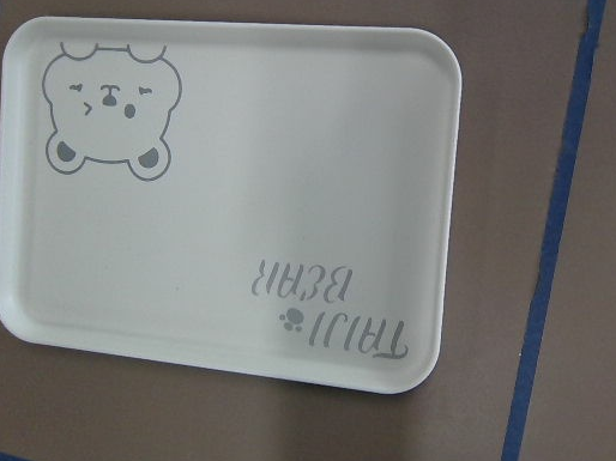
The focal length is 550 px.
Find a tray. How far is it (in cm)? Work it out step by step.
Location: (224, 194)
Edges: (217, 367), (234, 24)
Size in the image = √((234 − 217)² + (367 − 24)²) = 343 px
Real size ≈ 22.3 cm
Depth = focal length × real size ÷ size in the image = 550 × 22.3 ÷ 343 = 35.8 cm
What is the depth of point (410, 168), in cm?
34.2
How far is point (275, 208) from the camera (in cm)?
35.9
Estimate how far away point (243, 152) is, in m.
0.36
